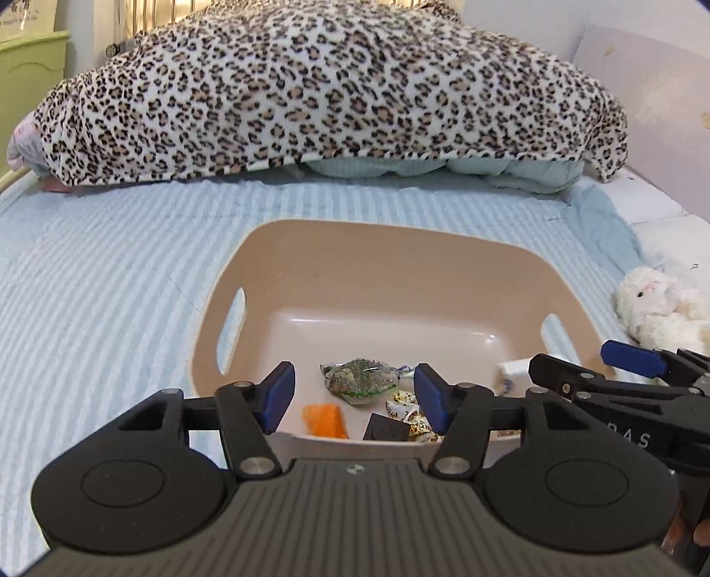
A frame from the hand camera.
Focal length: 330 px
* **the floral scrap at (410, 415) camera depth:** 25.5 centimetres
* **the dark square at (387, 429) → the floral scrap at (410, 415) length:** 2.4 centimetres
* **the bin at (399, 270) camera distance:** 31.4 centimetres
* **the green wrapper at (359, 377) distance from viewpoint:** 26.8 centimetres
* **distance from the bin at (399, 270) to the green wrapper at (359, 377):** 10.8 centimetres
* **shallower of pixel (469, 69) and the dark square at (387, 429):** The dark square at (387, 429)
